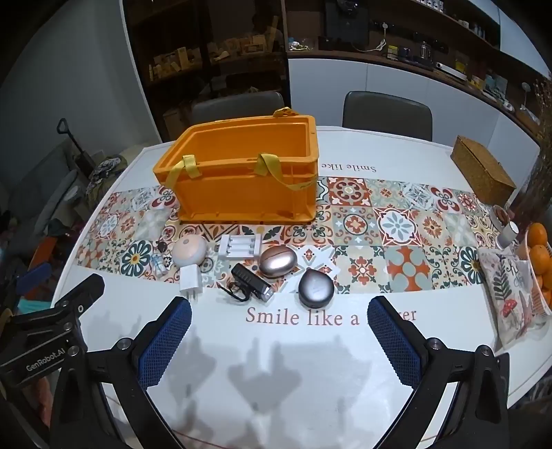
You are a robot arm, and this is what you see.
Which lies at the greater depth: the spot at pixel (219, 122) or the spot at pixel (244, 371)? the spot at pixel (219, 122)
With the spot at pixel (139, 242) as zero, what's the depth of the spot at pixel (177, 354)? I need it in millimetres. -144 mm
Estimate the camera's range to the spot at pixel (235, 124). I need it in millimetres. 422 mm
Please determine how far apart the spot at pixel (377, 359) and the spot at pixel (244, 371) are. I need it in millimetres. 194 mm
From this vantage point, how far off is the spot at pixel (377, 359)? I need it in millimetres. 250 mm
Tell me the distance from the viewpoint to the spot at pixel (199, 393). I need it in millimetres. 237 mm
